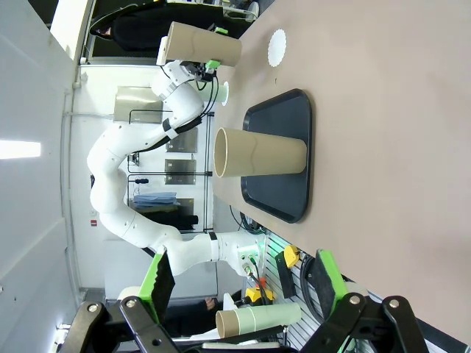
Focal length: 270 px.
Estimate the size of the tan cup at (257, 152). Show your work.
Real size ~ 16.9 cm
Endpoints: (214, 152), (306, 152)
Size in pixels = 306 - 214 = 92 px
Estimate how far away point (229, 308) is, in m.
1.199
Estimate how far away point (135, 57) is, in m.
4.130
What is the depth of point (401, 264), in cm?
27.5
